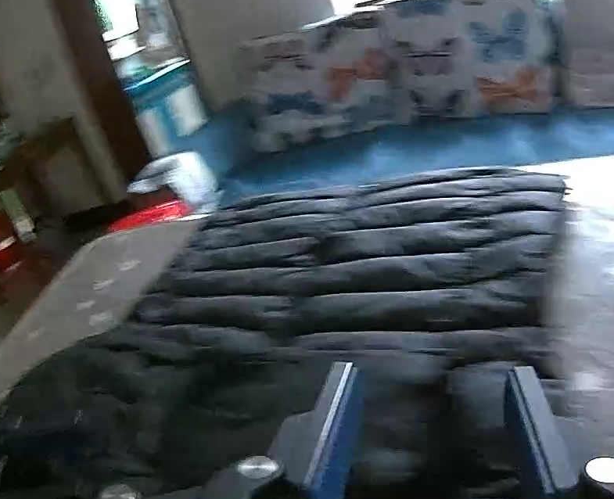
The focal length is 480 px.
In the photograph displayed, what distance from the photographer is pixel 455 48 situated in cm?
123.2

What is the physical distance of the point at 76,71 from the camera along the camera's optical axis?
186.8 centimetres

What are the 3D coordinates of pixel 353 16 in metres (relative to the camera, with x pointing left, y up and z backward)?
(-0.111, 0.698, -1.329)

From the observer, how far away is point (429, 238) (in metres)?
0.353

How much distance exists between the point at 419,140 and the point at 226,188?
567mm

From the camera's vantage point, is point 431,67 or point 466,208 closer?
point 466,208

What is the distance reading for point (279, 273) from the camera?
1.301ft

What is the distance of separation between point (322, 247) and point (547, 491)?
34.6cm

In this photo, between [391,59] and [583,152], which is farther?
[391,59]

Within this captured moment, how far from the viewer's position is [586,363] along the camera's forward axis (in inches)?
9.49

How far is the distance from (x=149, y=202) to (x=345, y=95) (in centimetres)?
65.8

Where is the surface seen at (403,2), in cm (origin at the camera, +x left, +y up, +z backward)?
(-24.9, 72.1, -125.4)

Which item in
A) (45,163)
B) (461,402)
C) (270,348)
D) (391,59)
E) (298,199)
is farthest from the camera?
(45,163)

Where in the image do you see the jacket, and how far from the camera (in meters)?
(365, 273), 0.351 meters

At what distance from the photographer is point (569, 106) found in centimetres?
115.4

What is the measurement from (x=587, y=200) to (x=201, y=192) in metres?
1.110

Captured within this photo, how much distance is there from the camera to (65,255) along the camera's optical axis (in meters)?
2.168

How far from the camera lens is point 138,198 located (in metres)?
1.297
